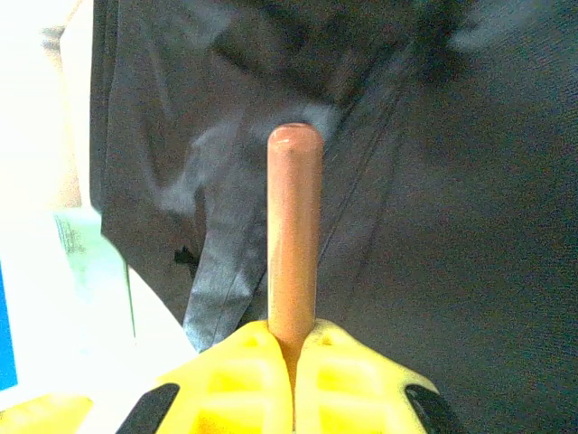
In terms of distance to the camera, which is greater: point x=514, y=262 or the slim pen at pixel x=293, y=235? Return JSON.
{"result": "point x=514, y=262"}
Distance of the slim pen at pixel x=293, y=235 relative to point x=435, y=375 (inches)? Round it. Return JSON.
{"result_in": 5}
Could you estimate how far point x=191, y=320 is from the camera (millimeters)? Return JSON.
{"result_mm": 241}
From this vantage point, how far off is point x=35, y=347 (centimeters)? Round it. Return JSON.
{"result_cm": 60}
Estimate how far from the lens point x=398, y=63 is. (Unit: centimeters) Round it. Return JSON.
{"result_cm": 16}
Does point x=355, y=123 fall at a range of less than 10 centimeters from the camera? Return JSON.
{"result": false}
